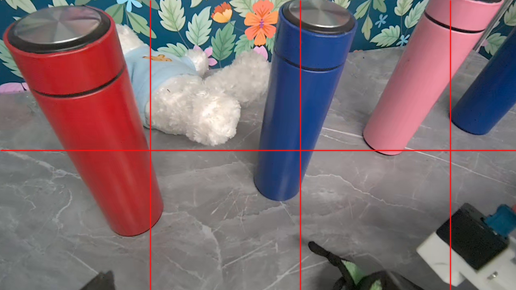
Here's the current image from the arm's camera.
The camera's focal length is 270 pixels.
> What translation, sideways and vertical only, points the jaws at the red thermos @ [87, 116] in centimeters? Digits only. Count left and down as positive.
[+11.8, -1.0]
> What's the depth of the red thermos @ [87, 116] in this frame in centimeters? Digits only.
19.6
